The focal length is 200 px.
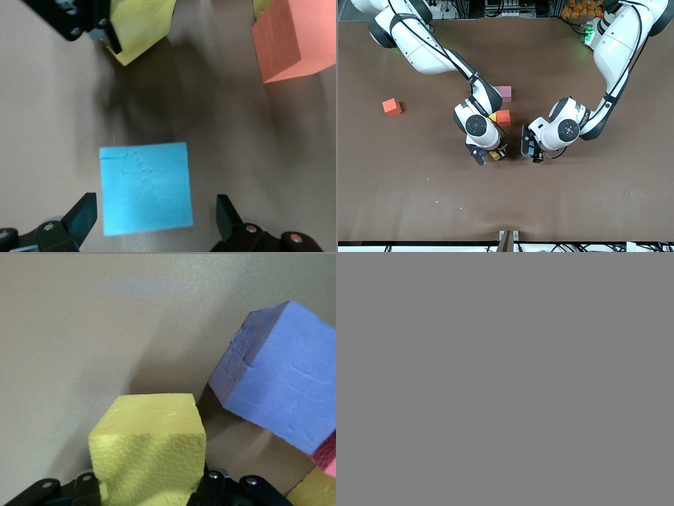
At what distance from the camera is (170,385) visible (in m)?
0.169

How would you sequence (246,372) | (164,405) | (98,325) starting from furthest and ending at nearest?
1. (98,325)
2. (164,405)
3. (246,372)

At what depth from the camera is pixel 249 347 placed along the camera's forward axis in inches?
4.50

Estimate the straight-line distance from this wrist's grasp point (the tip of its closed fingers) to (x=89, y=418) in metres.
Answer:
0.069

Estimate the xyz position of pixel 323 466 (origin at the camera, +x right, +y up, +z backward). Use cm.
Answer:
(8.8, -4.9, -11.5)

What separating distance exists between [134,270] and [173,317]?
0.044 m

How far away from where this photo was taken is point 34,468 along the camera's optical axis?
0.660 ft

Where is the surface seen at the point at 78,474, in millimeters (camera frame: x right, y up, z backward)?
(-52, -54, -115)

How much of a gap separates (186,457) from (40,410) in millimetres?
150

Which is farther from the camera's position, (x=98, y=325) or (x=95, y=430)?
(x=98, y=325)

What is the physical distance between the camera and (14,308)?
16.2 centimetres

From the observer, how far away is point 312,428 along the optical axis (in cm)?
10.8

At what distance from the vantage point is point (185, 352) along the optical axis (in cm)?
16.2

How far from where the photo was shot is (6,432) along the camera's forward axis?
0.192 m

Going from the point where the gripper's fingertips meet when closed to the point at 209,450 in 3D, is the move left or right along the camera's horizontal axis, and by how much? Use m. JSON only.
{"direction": "right", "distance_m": 0.047}

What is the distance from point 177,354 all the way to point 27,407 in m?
0.145

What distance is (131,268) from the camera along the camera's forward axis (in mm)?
149

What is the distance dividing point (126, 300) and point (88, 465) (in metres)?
0.157

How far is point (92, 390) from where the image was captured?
175mm

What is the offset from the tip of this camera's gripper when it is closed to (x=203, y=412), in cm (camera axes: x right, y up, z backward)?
(4.0, 3.3, -0.9)

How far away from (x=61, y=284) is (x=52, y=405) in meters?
0.103

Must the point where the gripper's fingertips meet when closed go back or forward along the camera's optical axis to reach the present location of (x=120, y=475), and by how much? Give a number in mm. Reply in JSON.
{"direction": "back", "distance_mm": 56}

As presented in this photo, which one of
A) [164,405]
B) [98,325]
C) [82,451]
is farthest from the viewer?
[82,451]

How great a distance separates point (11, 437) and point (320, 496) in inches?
10.88

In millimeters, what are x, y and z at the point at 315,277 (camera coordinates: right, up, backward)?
(103, 72, -142)

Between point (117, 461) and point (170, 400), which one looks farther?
point (170, 400)
